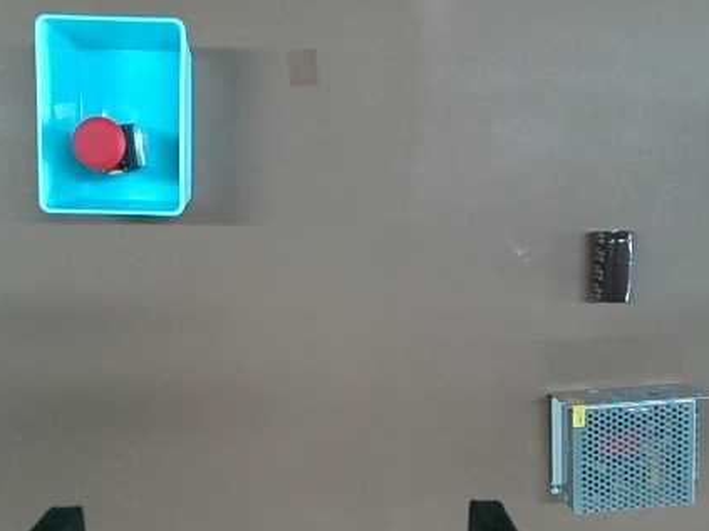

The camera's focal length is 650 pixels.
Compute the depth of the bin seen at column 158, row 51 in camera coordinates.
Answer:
53.3 centimetres
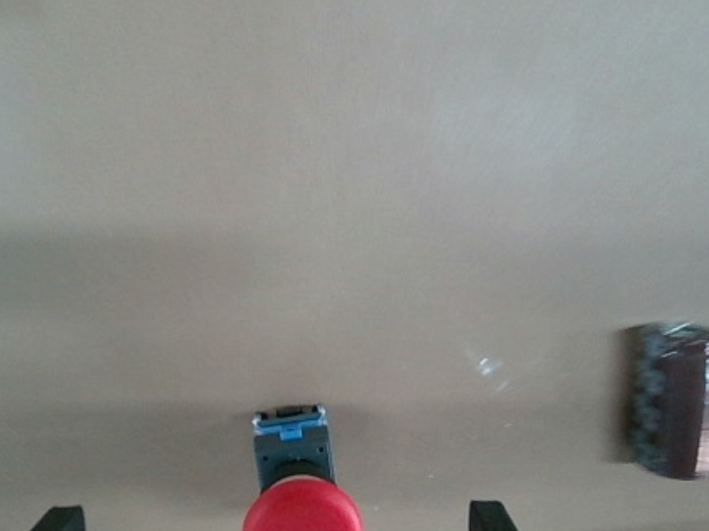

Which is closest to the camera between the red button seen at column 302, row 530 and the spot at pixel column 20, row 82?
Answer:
The red button seen at column 302, row 530
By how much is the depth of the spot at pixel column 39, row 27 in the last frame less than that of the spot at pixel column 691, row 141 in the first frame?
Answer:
34.1 centimetres
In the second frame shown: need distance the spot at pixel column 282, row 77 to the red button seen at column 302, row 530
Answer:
16.6 centimetres
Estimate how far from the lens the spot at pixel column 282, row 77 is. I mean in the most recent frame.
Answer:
25.5 centimetres
